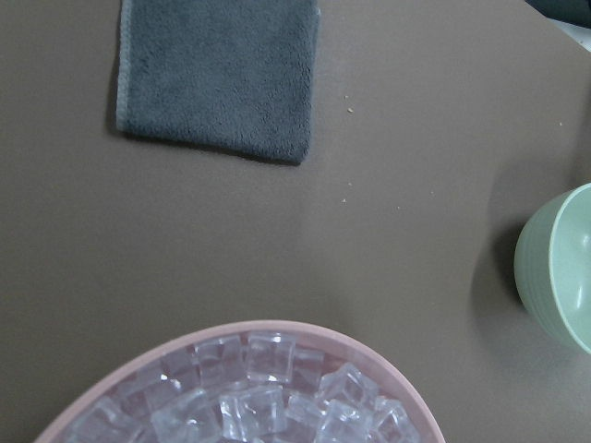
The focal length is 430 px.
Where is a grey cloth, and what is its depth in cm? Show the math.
Pixel: (216, 71)
Edges: (119, 72), (310, 81)
Span in pixels = sqrt((310 - 119)^2 + (81 - 72)^2) = 191 px
Actual span ≈ 12.1 cm
Depth = focal length * actual span / span in pixels = 430 * 12.1 / 191 = 27.2 cm
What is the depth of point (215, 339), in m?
0.185
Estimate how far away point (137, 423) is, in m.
0.185
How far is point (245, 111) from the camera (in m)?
0.274
